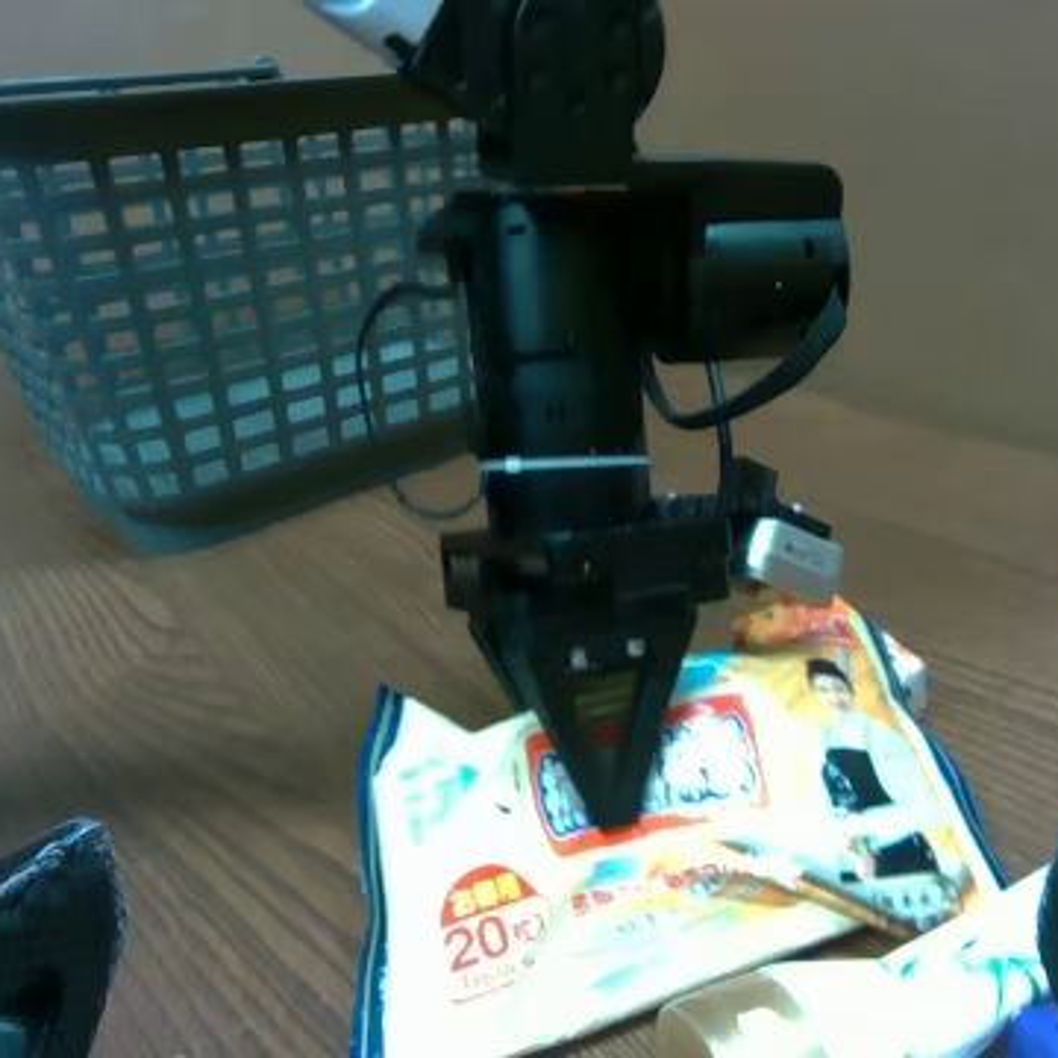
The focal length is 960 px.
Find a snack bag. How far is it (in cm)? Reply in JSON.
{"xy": [548, 924], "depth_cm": 29.4}
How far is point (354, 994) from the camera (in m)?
0.302
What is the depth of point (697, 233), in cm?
29.7
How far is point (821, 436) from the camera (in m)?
0.722
